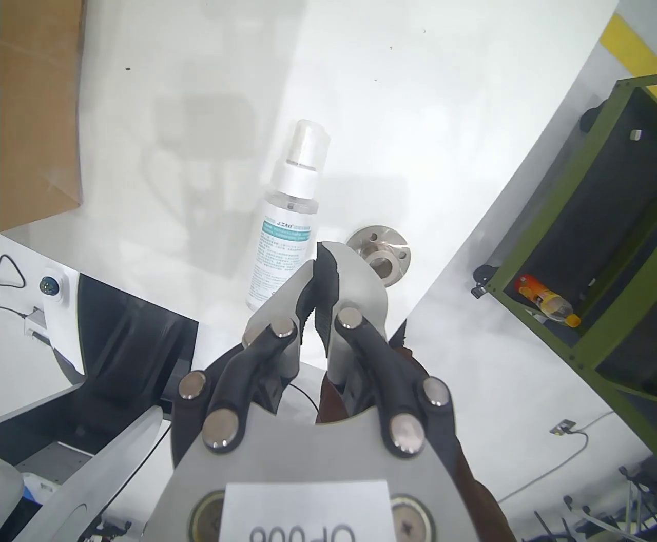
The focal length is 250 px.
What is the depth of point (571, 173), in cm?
62.9
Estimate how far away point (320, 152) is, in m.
0.183
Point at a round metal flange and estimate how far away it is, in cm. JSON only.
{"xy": [382, 247], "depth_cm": 19.7}
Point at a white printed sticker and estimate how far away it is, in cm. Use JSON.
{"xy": [343, 510], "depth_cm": 5.0}
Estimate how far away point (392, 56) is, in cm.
15.6
